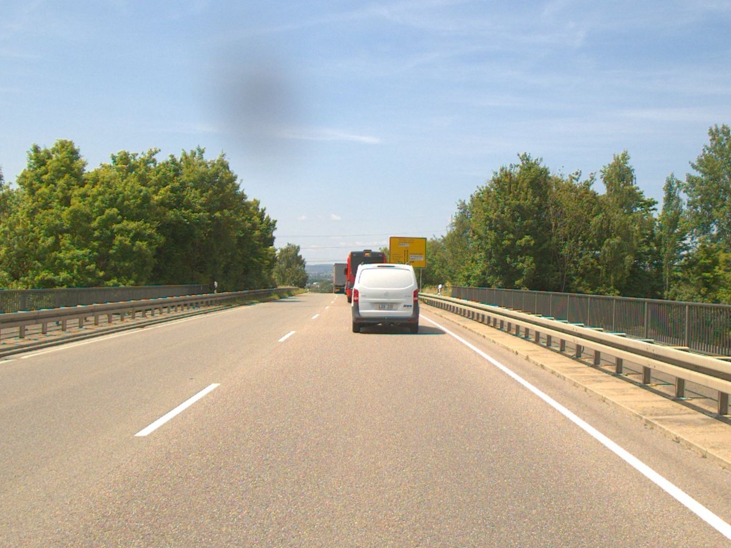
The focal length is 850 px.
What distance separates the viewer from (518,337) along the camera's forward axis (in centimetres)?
2087

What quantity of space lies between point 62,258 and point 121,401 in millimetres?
30873

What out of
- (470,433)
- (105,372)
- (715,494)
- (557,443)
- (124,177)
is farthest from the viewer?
(124,177)

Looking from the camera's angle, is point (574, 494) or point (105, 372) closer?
point (574, 494)

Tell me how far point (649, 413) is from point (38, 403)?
23.8ft

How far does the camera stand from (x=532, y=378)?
1275cm

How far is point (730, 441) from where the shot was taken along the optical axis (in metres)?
7.47

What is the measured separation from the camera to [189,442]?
7.94 m

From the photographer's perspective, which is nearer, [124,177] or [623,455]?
[623,455]

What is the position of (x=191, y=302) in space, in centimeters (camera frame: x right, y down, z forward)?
(-748, 118, 3698)

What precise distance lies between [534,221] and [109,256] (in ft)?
91.0

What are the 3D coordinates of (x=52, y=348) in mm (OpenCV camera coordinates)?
(-6857, 1563, 19051)

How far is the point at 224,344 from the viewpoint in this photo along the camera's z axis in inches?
778

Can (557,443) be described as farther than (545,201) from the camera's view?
No

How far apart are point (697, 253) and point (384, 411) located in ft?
197

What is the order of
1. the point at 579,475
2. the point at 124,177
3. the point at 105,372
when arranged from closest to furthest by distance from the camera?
the point at 579,475 < the point at 105,372 < the point at 124,177

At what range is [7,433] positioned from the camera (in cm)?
866

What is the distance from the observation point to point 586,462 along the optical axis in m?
7.02

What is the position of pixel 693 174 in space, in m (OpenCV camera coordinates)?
(26.77, -7.77, 67.82)

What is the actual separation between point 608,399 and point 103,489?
21.1 feet

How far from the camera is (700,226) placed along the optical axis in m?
67.1

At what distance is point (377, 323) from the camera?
2254 cm

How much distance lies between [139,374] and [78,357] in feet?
13.0
